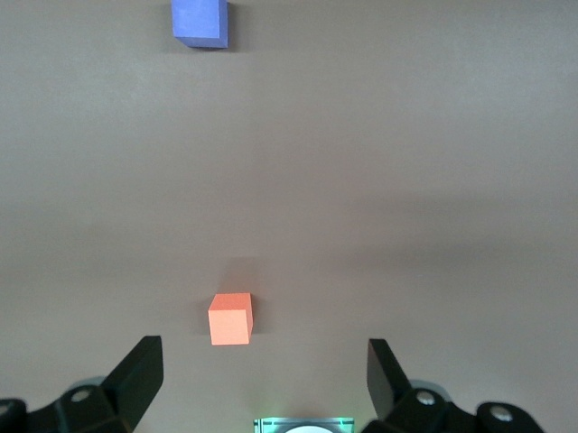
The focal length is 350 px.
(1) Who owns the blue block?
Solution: The photo can't show who owns it.
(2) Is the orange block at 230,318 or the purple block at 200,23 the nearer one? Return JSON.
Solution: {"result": "purple block"}
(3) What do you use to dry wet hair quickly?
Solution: A hair dryer
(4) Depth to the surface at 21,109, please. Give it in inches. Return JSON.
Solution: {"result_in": 20.7}
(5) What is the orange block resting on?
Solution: A plain grey surface
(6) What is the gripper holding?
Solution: Nothing
